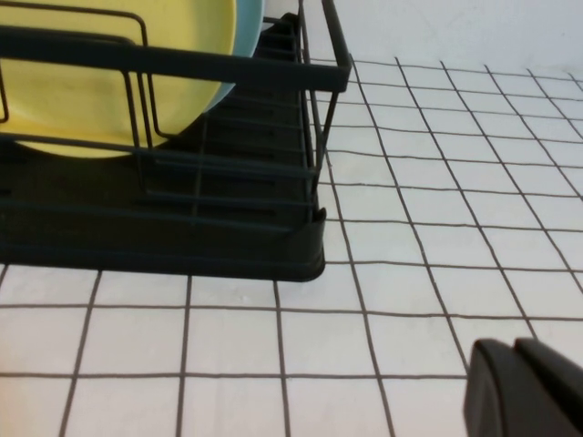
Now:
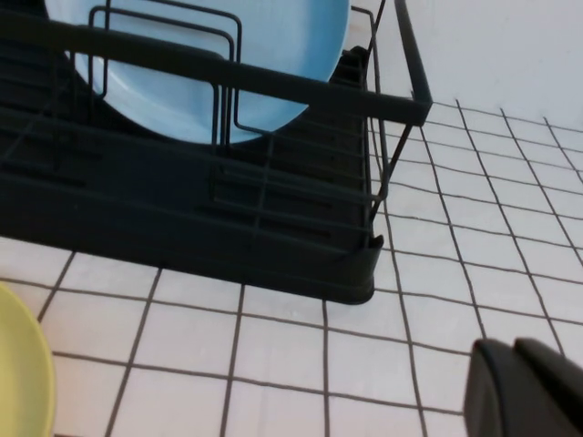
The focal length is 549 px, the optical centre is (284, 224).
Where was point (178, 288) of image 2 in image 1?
[120, 288]
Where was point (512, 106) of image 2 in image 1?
[452, 57]
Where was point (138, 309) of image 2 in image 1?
[79, 317]
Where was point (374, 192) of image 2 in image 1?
[315, 164]
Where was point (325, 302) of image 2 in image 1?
[276, 283]
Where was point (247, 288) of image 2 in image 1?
[194, 279]
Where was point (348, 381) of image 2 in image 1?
[304, 360]
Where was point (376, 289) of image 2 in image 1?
[327, 263]
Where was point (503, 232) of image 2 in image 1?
[450, 187]
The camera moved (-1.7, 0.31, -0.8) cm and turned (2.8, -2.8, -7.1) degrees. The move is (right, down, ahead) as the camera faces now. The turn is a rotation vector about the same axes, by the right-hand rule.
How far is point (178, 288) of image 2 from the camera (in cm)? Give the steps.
Match in image 1: (120, 288)
Lens distortion: small
Corrected for the turn = (120, 288) rotated by (-2.8, 2.8, 7.1) degrees = (140, 295)
Parallax in x = 140 − 178 = -38 px
Pixels from centre = 140 − 284 = -144 px
Depth = (focal length × move right − pixels from centre × move ahead) / parallax = (549 × (-1.7) − (-144) × (-0.8)) / (-38) = (-933.3 − 115.2) / (-38) = -1048.5 / (-38) = 27.6 cm
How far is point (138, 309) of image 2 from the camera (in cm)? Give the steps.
Match in image 1: (79, 317)
Lens distortion: small
Corrected for the turn = (79, 317) rotated by (-2.8, 2.8, 7.1) degrees = (96, 319)
Parallax in x = 96 − 138 = -42 px
Pixels from centre = 96 − 284 = -188 px
Depth = (focal length × move right − pixels from centre × move ahead) / parallax = (549 × (-1.7) − (-188) × (-0.8)) / (-42) = (-933.3 − 150.4) / (-42) = -1083.7 / (-42) = 25.8 cm
